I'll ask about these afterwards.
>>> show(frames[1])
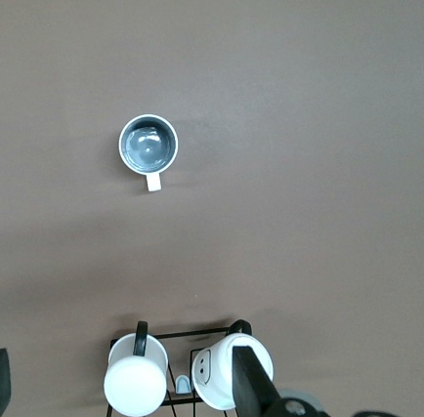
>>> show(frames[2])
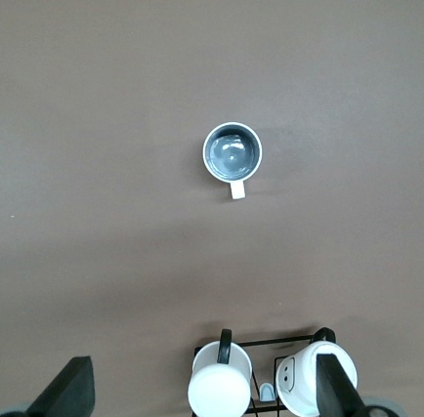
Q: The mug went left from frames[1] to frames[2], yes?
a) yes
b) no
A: b
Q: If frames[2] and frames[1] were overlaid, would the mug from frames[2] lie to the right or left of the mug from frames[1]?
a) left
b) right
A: b
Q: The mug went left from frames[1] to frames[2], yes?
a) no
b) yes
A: a
